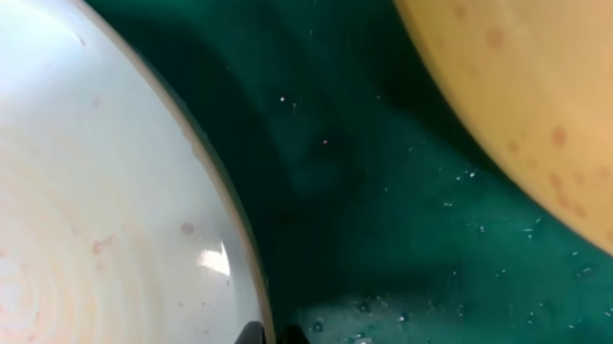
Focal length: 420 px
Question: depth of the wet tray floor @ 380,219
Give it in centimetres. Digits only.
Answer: 9.8

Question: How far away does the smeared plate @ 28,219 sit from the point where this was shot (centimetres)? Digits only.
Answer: 10.9

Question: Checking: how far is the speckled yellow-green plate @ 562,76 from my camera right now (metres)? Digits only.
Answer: 0.085

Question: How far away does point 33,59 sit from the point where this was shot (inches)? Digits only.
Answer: 3.9

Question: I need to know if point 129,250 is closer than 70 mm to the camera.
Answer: No.

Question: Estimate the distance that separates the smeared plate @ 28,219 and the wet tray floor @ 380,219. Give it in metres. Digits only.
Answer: 0.093

